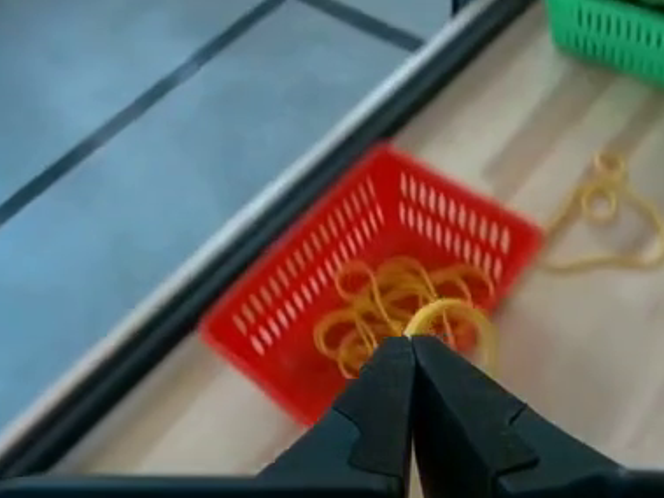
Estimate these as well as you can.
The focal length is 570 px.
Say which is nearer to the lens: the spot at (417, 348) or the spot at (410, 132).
the spot at (417, 348)
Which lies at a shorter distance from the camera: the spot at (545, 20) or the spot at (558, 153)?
the spot at (558, 153)
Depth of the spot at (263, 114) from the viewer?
around 174.6 centimetres
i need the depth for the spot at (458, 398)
around 7.6 centimetres
